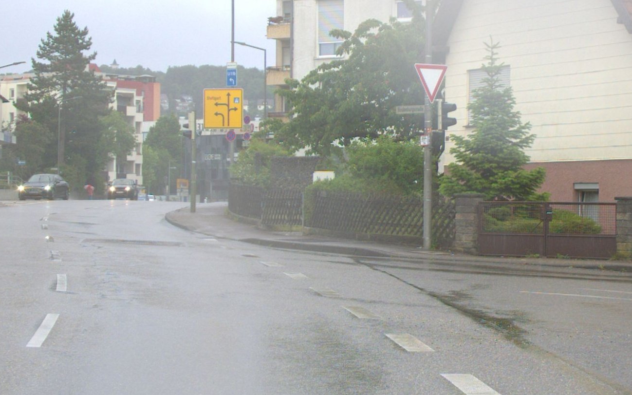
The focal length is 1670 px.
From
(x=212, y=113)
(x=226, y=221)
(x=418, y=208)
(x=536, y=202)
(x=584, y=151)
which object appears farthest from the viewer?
(x=212, y=113)

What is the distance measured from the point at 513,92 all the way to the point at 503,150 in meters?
1.18

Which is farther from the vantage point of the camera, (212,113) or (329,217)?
(212,113)

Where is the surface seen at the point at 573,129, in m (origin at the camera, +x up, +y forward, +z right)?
(1.42, 34.96, 5.40)

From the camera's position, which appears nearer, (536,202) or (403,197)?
(536,202)

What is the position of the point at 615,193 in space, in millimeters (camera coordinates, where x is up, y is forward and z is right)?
(76, 33639, 6052)

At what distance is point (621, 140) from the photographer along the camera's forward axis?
3356cm

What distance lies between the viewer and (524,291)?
21.1 m

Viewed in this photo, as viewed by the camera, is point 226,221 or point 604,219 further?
point 226,221

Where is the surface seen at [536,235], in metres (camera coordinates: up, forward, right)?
(-0.68, 30.31, 4.01)

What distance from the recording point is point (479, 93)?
38.2 metres

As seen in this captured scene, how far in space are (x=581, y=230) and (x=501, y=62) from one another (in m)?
6.86

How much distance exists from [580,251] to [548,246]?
74cm

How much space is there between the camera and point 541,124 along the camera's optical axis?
3608 cm

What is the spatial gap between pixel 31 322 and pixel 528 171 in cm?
1762

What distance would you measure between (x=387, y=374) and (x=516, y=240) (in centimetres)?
1817

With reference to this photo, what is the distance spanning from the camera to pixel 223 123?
205 ft

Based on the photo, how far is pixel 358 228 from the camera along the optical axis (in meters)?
34.6

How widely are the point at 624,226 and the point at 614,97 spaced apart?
2611 mm

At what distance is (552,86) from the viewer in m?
35.6

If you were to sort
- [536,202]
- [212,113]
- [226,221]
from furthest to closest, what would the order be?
[212,113] → [226,221] → [536,202]

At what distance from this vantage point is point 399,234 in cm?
3295

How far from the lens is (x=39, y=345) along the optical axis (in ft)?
45.2
